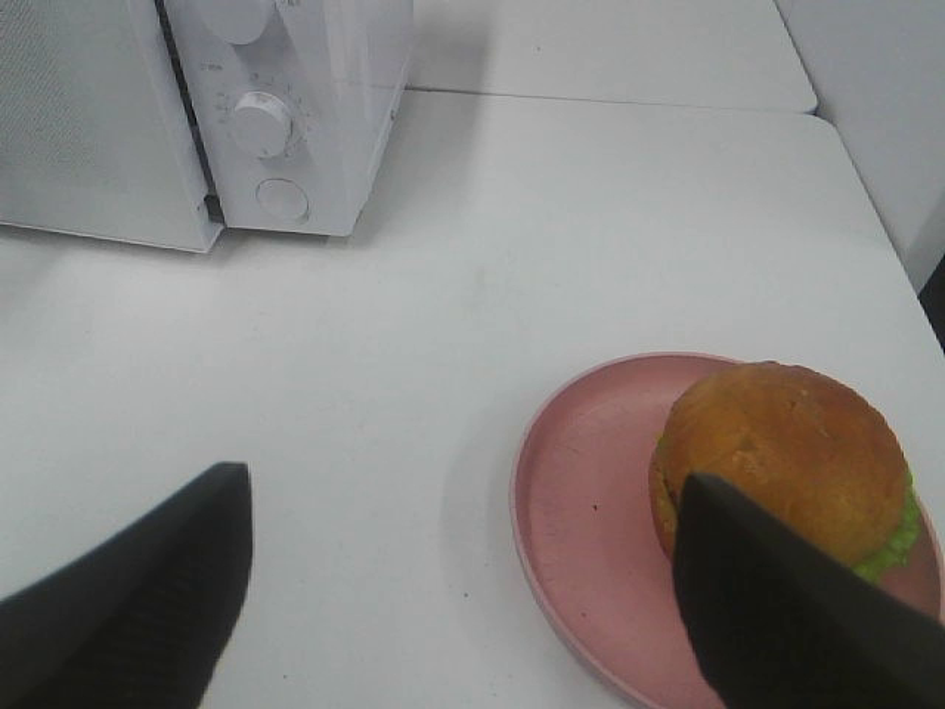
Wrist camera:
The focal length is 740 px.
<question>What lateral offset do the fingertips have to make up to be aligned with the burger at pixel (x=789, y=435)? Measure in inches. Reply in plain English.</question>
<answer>The sideways correction needed to align the end effector with the burger at pixel (x=789, y=435) is 5.2 in right.</answer>
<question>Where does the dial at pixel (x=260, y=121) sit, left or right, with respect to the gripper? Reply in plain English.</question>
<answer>Horizontally, the dial at pixel (x=260, y=121) is offset from the gripper to the left.</answer>
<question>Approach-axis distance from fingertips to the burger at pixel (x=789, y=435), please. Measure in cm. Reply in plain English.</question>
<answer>In the pointing direction, the distance still to close between the jaws and the burger at pixel (x=789, y=435) is 16.3 cm.</answer>
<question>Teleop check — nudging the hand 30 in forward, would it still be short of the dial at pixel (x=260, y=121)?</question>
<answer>No</answer>
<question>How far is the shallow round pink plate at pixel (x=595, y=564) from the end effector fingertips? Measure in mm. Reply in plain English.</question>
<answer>The straight-line distance between the gripper tips and the shallow round pink plate at pixel (x=595, y=564) is 271 mm.</answer>
